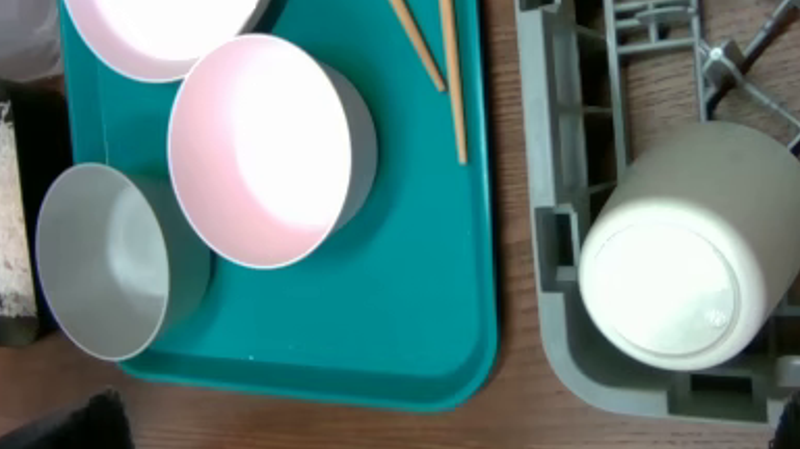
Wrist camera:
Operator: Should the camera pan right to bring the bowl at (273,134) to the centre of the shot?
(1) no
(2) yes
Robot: 1
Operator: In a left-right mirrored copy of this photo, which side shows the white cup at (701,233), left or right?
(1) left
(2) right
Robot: 1
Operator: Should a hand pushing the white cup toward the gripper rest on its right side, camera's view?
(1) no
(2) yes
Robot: 2
